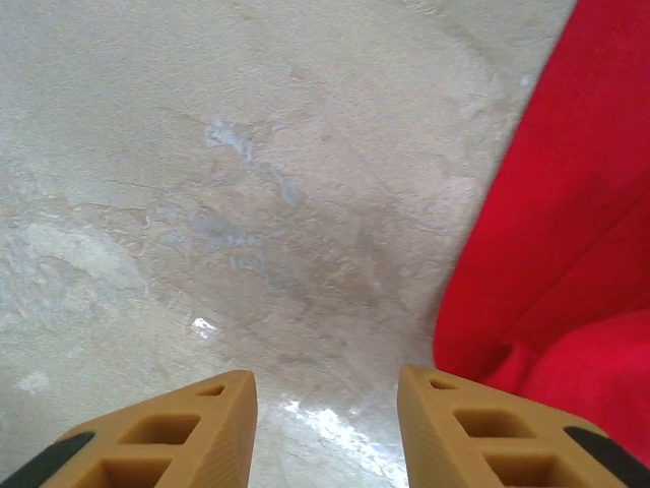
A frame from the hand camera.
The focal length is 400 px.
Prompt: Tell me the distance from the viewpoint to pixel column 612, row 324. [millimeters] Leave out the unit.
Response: 112

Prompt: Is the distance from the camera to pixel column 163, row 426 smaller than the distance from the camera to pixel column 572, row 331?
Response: yes

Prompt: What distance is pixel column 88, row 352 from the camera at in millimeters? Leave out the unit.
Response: 136

